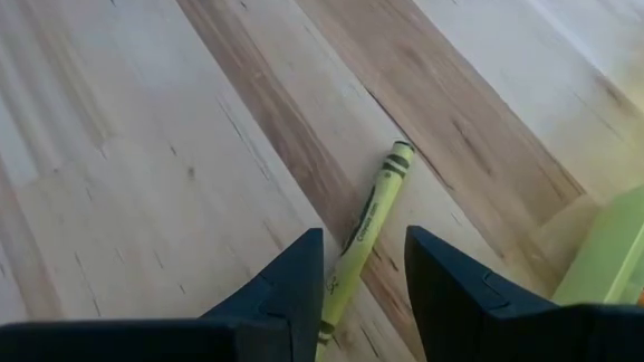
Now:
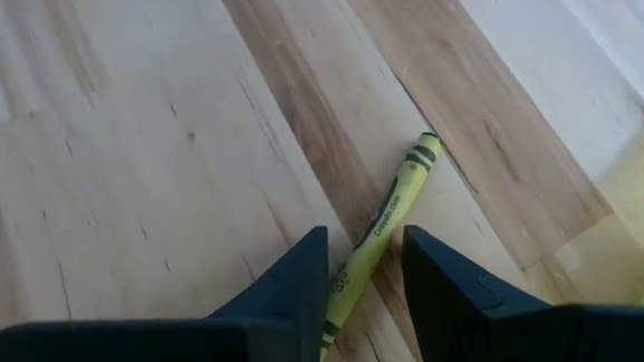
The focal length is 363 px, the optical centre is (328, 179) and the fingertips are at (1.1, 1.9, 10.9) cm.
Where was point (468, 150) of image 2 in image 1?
[439, 149]
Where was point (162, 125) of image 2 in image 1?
[164, 164]
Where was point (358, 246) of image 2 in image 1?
[344, 252]
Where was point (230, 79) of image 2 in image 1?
[221, 117]
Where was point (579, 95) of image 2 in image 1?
[544, 85]
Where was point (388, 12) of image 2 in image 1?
[355, 33]
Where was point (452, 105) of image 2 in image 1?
[421, 110]
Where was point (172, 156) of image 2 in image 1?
[180, 191]
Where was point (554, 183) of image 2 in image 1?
[524, 171]
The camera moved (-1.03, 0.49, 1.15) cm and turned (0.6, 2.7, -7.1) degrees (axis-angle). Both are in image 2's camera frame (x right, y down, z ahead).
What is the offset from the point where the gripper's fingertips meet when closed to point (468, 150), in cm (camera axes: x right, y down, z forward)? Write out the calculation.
Match in image 1: (439, 149)
Lens distortion: small
With the camera's turn undone = (439, 149) rotated by (-0.6, -2.7, 7.1) degrees = (423, 166)
Disparity in x = 423 - 468 = -45 px
Pixels from centre = 423 - 328 = 95 px
Depth = (focal length · move right - pixels from centre · move ahead) / disparity = (363 · (-1.03) - 95 · 1.15) / (-45) = (-373.89 - 109.25) / (-45) = -483.14 / (-45) = 10.7 cm
Right of the camera = (x - centre x) · depth / focal length = (468 - 328) · 10.7 / 363 = 4.1 cm
Down from the camera = (y - centre y) · depth / focal length = (150 - 179) · 10.7 / 363 = -0.9 cm
Offset = (right, down, depth) - fingertips = (4.1, -0.9, 10.7) - (1.1, 1.9, 10.9) = (3.0, -2.8, -0.2) cm
Between the fingers? no
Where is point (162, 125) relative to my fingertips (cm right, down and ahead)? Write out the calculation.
Match in image 1: (164, 164)
Lens distortion: small
With the camera's turn undone = (164, 164) rotated by (-0.6, -2.7, 7.1) degrees = (146, 146)
Disparity in y = 146 - 125 = 21 px
Pixels from centre = 146 - 179 = -33 px
Depth = (focal length · move down - pixels from centre · move ahead) / disparity = (363 · 0.49 - (-33) · 1.15) / 21 = (177.87 - (-37.95)) / 21 = 215.82 / 21 = 10.3 cm
Right of the camera = (x - centre x) · depth / focal length = (162 - 328) · 10.3 / 363 = -4.7 cm
Down from the camera = (y - centre y) · depth / focal length = (125 - 179) · 10.3 / 363 = -1.5 cm
Offset = (right, down, depth) - fingertips = (-4.7, -1.5, 10.3) - (1.1, 1.9, 10.9) = (-5.8, -3.4, -0.6) cm
Between the fingers? no
